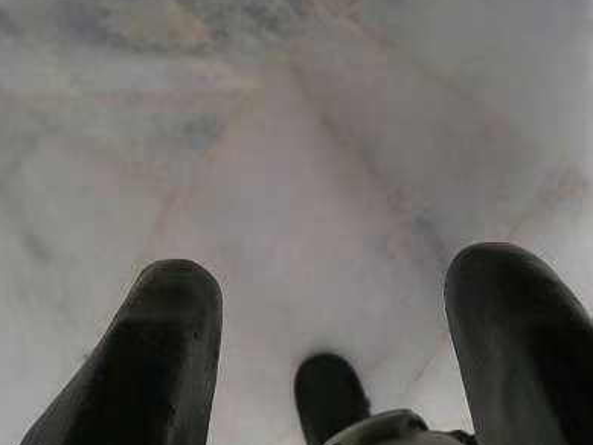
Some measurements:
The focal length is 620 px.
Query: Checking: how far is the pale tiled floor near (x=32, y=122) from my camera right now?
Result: It's 65.3 centimeters away.
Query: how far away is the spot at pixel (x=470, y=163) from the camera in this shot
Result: It's about 64.5 centimeters away.
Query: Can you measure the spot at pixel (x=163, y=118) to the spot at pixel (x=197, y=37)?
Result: Roughly 9.1 centimeters.
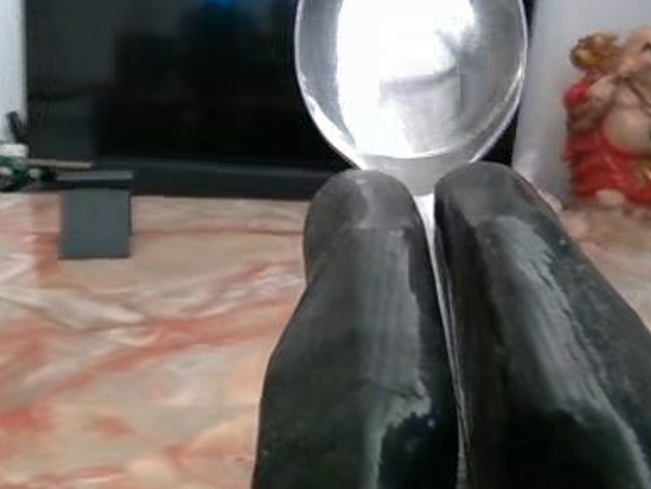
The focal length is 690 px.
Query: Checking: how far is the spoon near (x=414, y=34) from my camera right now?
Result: It's 11.6 centimeters away.
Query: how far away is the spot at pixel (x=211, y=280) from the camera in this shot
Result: It's about 61.2 centimeters away.
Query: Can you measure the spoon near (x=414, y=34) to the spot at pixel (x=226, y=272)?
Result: Roughly 53.2 centimeters.
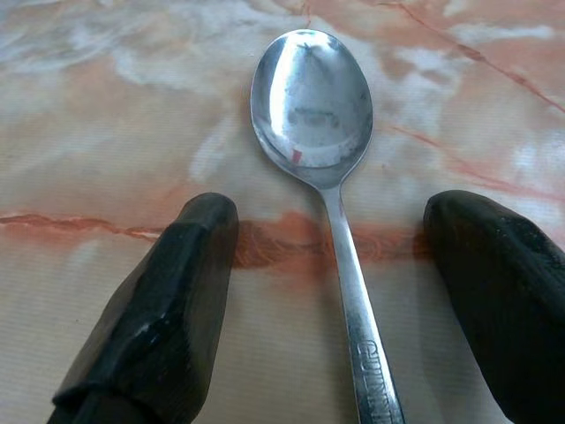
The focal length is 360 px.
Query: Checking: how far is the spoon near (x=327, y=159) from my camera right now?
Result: It's 11.6 centimeters away.
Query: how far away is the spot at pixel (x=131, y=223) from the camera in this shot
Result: It's about 11.6 centimeters away.
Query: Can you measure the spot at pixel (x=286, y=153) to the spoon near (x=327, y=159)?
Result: Roughly 1.4 centimeters.
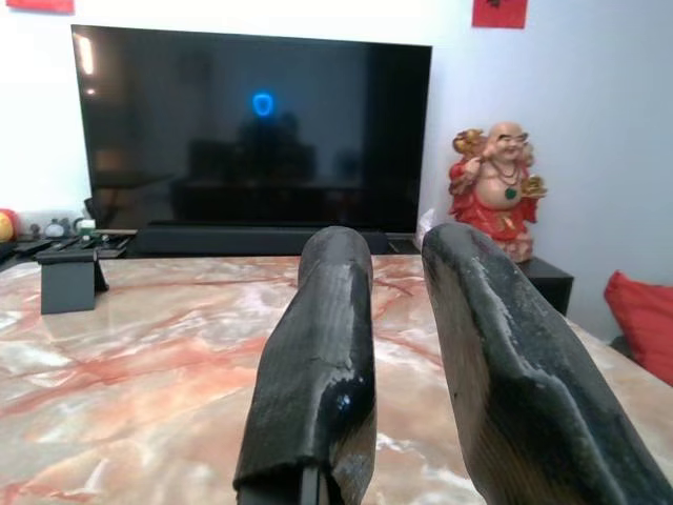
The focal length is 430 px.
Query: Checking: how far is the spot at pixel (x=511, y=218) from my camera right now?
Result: It's 142.9 centimeters away.
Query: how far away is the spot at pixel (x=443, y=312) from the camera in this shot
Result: It's about 9.1 centimeters away.
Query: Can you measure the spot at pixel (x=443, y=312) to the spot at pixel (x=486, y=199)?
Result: Roughly 139.8 centimeters.
